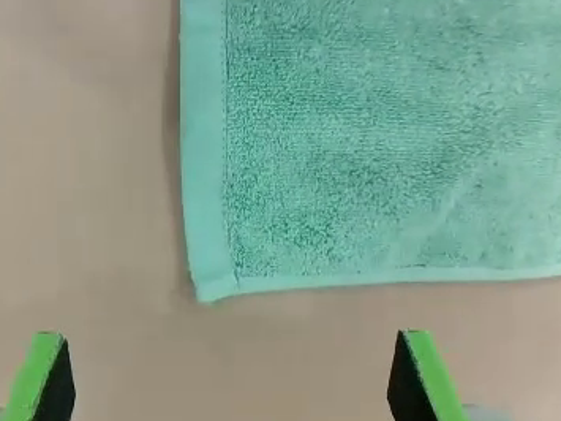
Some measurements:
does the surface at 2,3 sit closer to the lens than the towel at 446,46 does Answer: yes
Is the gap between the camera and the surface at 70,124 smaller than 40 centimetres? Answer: yes
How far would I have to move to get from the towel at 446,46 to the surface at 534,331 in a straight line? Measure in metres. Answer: 0.151 metres
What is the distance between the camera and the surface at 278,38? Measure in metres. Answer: 0.213 metres
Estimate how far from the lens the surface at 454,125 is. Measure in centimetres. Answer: 23.5 centimetres
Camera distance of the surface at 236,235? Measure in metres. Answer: 0.229 metres
